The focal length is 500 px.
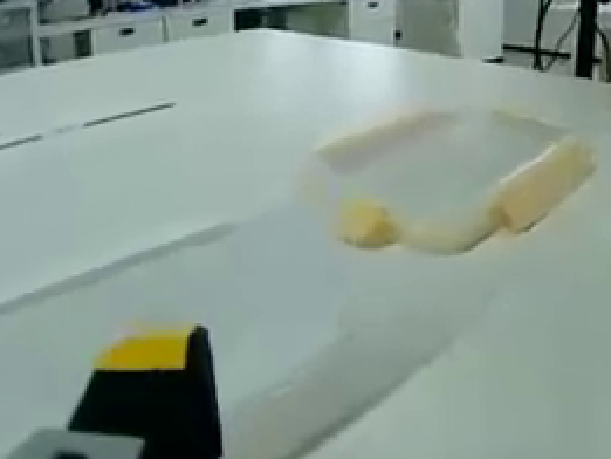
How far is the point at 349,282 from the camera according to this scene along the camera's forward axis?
238 millimetres

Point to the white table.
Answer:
(15,247)

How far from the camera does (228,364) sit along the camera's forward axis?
0.649 ft

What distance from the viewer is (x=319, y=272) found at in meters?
0.25

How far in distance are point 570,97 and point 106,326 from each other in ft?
1.66

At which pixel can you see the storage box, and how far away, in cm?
[448, 176], 32.2 cm

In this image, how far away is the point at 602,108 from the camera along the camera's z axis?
42.8cm

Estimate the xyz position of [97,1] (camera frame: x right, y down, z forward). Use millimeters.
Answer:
(-2447, -2146, 4649)

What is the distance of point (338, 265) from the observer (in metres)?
0.25

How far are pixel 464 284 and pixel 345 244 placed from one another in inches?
2.81

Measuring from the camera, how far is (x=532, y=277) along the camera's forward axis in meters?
0.22

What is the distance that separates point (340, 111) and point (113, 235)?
0.925 feet

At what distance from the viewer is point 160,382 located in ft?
0.32

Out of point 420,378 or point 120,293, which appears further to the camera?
point 120,293

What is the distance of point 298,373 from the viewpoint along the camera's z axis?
18.9 cm

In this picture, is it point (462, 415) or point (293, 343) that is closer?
point (462, 415)

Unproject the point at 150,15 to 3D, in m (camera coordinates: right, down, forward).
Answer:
(-0.877, -1.009, 2.341)

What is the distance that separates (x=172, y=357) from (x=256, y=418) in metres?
0.08

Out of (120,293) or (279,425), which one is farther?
(120,293)
